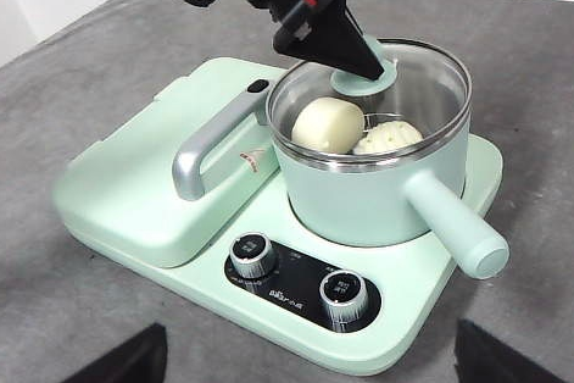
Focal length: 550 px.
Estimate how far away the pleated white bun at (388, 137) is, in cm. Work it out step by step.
True span ~ 4.9 cm
Edges: (356, 145), (417, 130)
Apparent span = sqrt((417 - 356)**2 + (145 - 130)**2) = 63 px
Depth = focal length * true span / apparent span = 550 * 4.9 / 63 = 42.8 cm
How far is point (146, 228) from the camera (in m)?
0.441
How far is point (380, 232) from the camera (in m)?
0.416
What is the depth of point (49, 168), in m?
0.674
